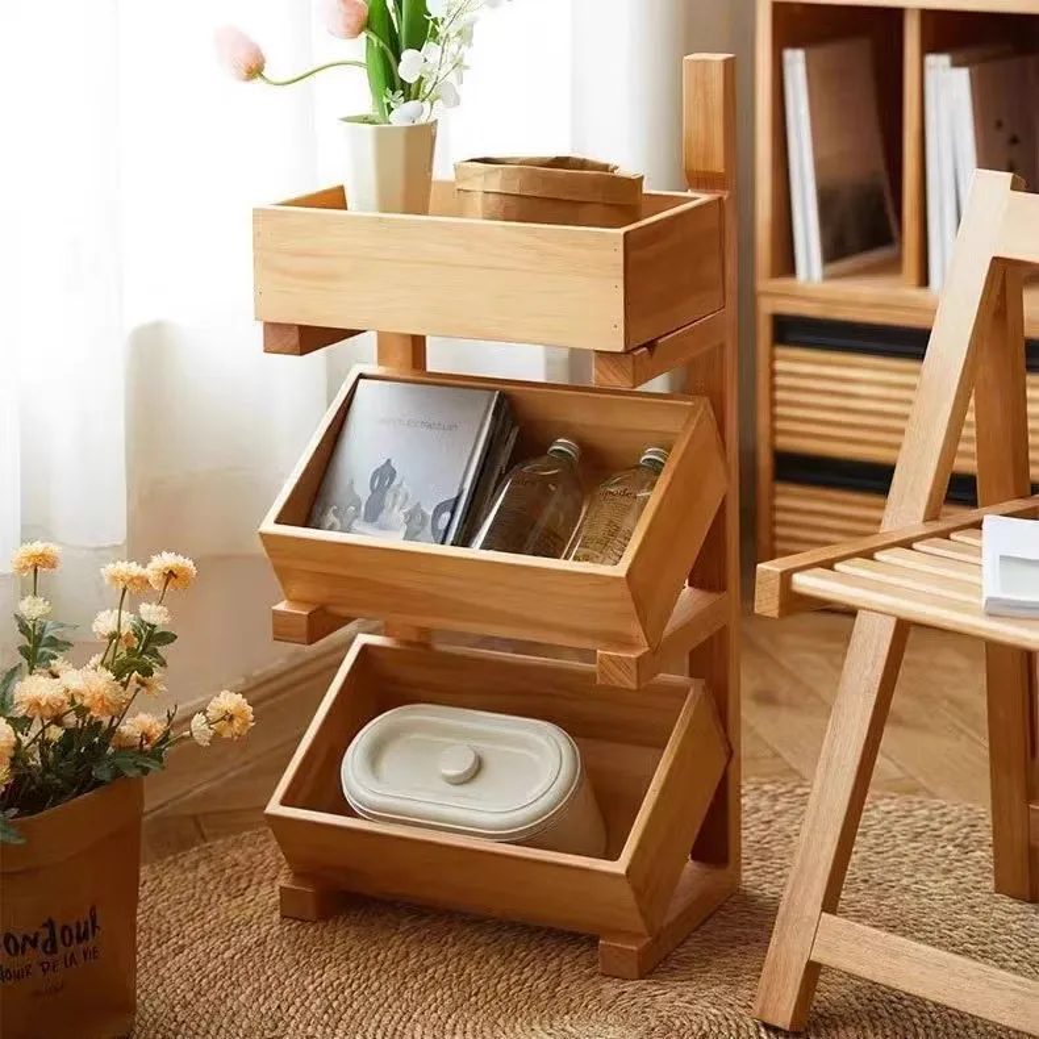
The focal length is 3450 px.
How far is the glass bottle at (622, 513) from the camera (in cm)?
307.1
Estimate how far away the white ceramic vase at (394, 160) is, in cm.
306.2
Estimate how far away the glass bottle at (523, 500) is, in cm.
309.4
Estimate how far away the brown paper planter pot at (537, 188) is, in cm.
301.9
